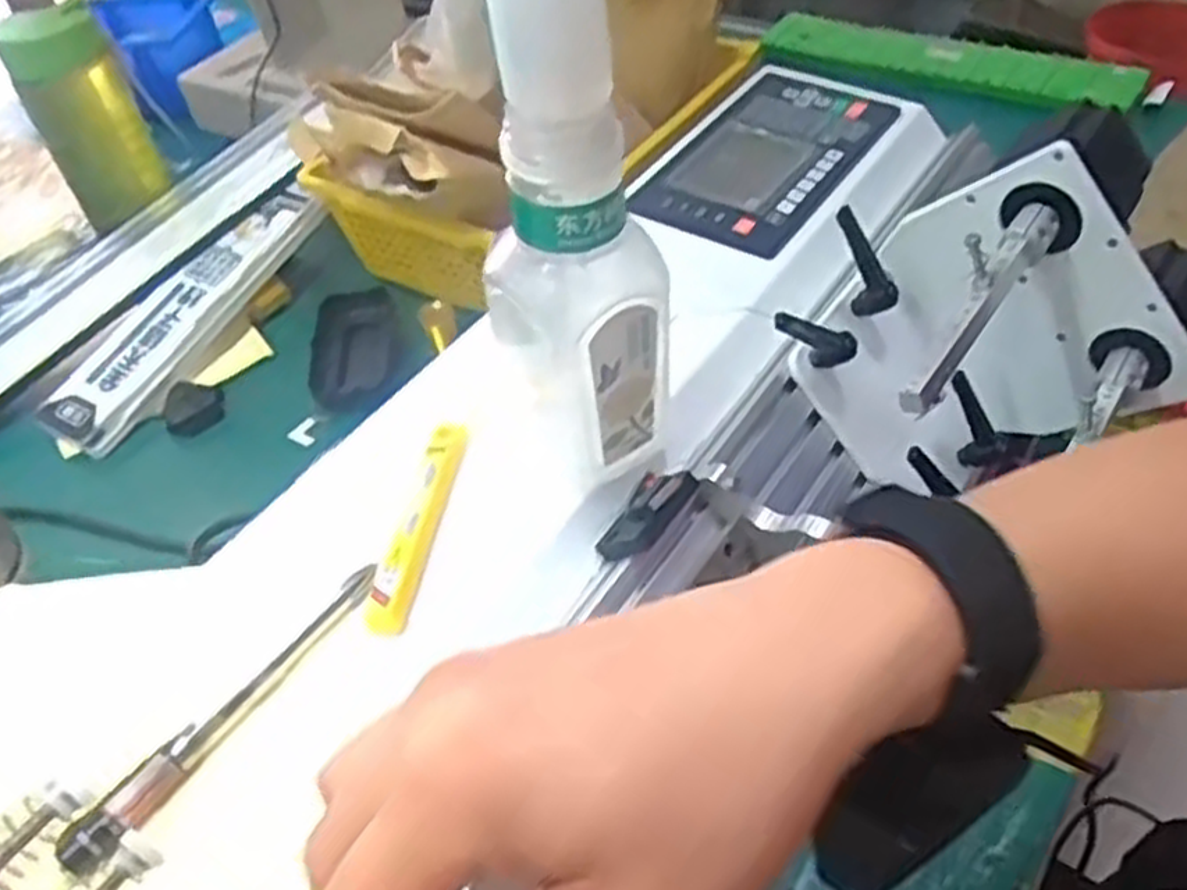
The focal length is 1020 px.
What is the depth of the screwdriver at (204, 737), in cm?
35.6
